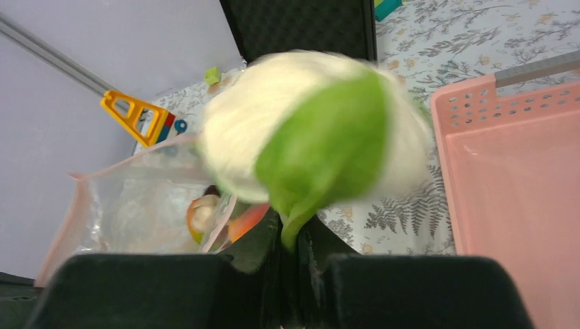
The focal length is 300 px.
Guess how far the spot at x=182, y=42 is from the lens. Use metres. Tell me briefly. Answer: 0.654 meters, roughly.
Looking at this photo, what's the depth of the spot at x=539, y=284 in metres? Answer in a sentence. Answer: I'd say 0.281 meters.
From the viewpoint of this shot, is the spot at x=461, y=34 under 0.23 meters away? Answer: no
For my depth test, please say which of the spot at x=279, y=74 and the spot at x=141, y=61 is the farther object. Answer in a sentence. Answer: The spot at x=141, y=61 is the more distant one.
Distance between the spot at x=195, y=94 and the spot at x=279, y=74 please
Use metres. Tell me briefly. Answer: About 0.670 meters apart.
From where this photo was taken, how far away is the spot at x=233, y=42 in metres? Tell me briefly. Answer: 0.651 meters from the camera.
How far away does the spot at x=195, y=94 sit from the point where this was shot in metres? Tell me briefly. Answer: 0.728 meters.
